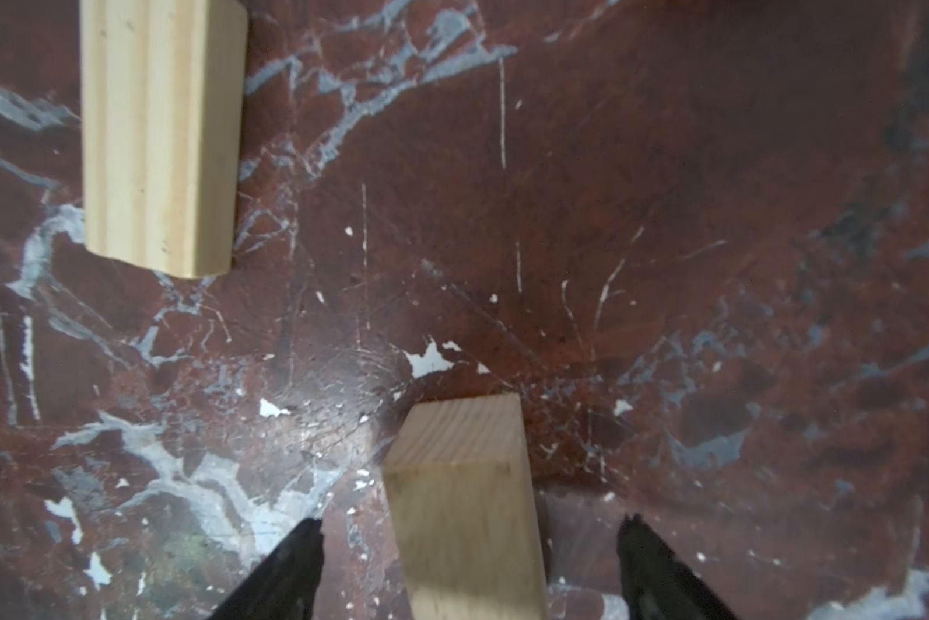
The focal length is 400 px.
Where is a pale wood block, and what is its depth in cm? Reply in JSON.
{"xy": [455, 466], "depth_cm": 7.9}
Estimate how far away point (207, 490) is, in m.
0.125
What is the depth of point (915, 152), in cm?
8.3
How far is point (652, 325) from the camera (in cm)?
9.7
